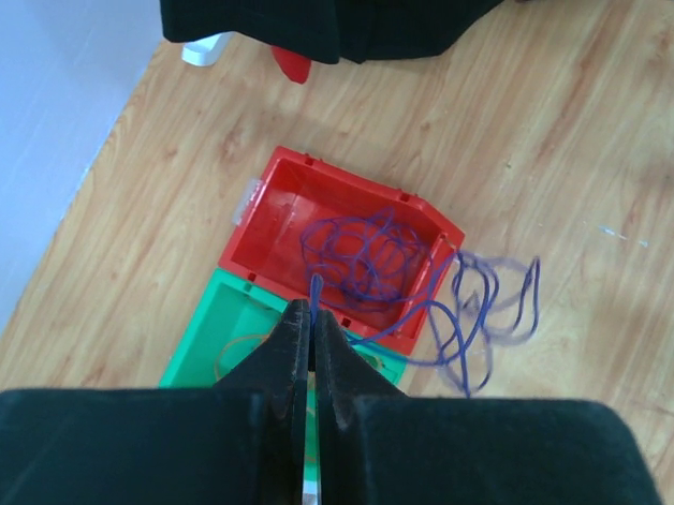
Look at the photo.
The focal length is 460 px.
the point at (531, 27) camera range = 47.3 cm
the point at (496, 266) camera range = 43.7 cm
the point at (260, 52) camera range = 51.9 cm
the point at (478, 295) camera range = 43.5 cm
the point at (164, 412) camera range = 3.3 cm
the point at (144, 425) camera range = 3.2 cm
